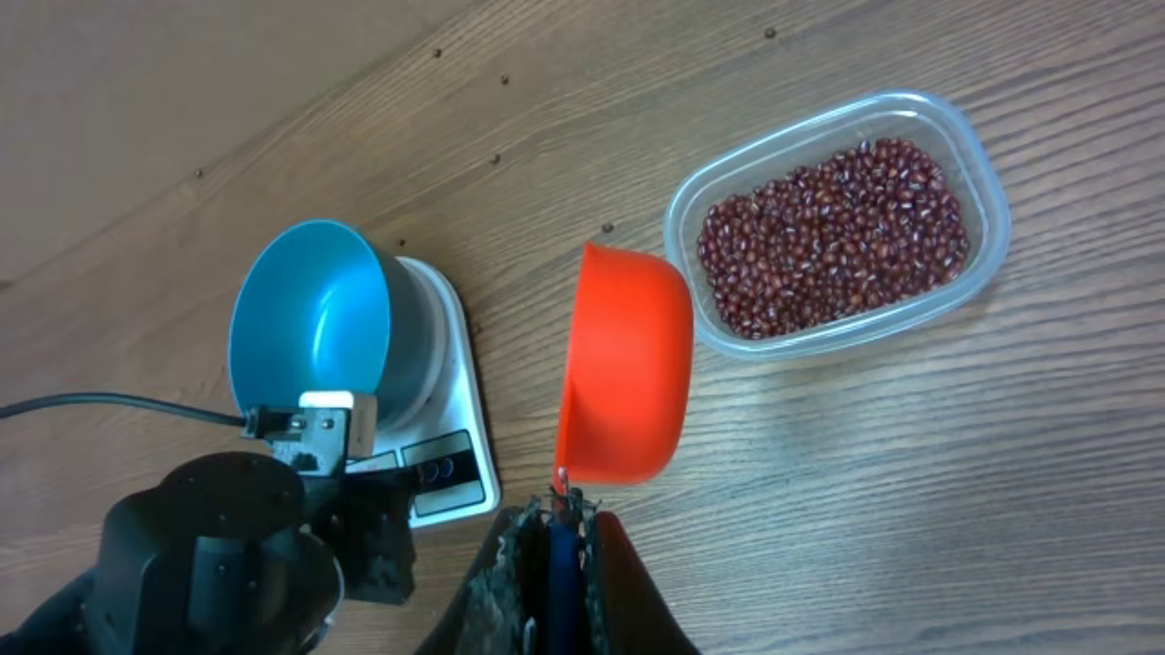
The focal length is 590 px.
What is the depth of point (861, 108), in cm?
30.2
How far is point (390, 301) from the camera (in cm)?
38.3
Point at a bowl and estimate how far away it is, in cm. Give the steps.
Pixel: (912, 115)
Edge pixels: (797, 123), (878, 337)
Size in the image = √((878 - 797)² + (337 - 123)²) = 229 px
Actual size ≈ 12.0 cm
Depth = focal length · actual size / size in the image = 590 · 12.0 / 229 = 30.9 cm
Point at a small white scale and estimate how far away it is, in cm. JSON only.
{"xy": [439, 428], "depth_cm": 45.1}
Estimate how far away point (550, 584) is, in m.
0.069
